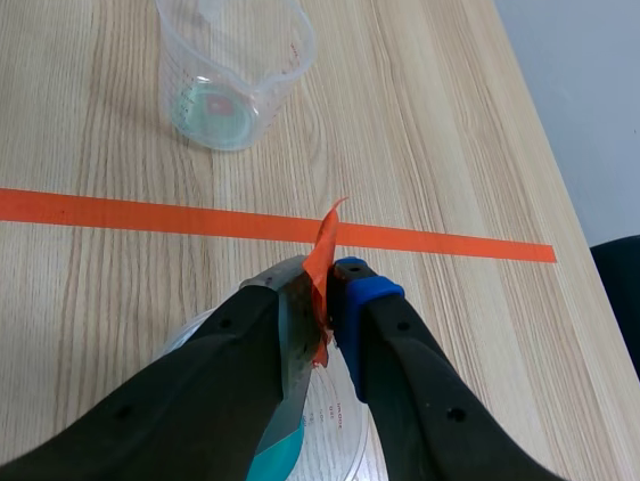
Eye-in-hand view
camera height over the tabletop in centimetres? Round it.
27 centimetres.
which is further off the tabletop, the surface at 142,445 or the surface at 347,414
The surface at 142,445.
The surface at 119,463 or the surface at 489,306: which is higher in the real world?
The surface at 119,463.
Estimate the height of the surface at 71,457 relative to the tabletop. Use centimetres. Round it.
20 centimetres.
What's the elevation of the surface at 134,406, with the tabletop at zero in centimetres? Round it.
20 centimetres.
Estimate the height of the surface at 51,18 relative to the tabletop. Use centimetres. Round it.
0 centimetres.
